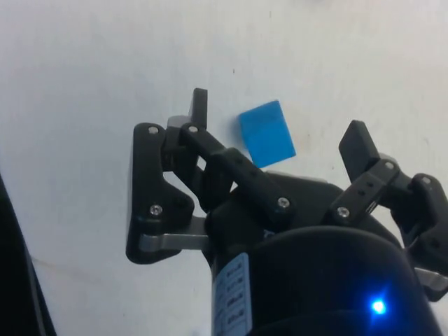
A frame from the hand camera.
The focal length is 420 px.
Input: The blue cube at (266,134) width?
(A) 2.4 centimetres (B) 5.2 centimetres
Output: (B)
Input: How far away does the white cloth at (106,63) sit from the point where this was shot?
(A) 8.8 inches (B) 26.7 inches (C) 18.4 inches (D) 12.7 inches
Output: (C)
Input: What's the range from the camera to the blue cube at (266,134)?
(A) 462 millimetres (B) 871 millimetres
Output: (A)
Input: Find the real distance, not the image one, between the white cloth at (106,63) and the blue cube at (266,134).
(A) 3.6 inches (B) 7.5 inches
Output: (B)
